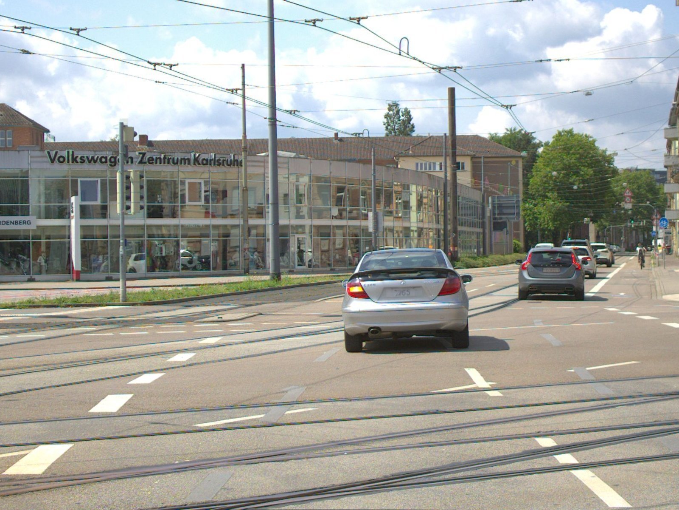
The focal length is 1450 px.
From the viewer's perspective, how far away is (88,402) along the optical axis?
13673 millimetres

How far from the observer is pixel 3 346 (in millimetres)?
22053

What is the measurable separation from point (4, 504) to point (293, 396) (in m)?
5.96

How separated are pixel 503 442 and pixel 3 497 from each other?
3.81 meters

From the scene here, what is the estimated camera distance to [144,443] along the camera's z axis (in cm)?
1068

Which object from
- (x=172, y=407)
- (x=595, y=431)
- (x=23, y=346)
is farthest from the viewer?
(x=23, y=346)

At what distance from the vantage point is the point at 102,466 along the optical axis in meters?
9.68

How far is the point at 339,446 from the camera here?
10526 millimetres

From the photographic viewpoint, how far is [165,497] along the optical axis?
329 inches

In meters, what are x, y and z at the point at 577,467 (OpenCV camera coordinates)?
(1.55, 1.38, 9.51)

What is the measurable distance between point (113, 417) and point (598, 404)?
4337 mm

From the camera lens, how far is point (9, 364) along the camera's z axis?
18.6 m

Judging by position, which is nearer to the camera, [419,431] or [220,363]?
[419,431]

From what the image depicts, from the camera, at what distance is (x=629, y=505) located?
26.1ft

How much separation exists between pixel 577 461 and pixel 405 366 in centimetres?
714

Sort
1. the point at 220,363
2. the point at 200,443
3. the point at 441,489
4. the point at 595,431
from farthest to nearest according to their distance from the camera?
the point at 220,363 → the point at 595,431 → the point at 200,443 → the point at 441,489

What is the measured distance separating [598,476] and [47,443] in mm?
4254

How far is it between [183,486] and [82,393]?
5865 millimetres

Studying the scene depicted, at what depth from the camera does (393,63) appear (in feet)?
110

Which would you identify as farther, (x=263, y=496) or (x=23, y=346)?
(x=23, y=346)

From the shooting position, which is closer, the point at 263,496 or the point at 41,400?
the point at 263,496

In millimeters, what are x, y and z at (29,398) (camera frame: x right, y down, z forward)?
(-3011, 1377, 14073)

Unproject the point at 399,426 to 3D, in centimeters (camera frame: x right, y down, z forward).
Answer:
(48, 135, 1159)
